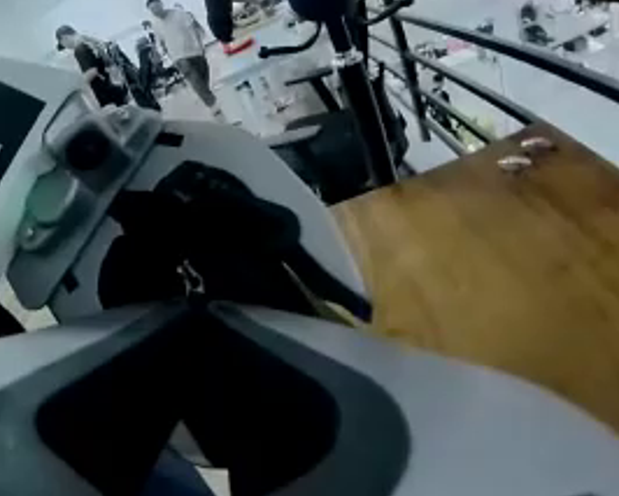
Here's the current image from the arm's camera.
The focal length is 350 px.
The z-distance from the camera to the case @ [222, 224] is 13.4 centimetres.
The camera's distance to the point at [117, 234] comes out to 12.7 centimetres.
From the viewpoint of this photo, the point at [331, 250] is 13.1 centimetres away.
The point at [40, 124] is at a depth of 10.1 centimetres.
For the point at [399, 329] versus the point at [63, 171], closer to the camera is the point at [63, 171].
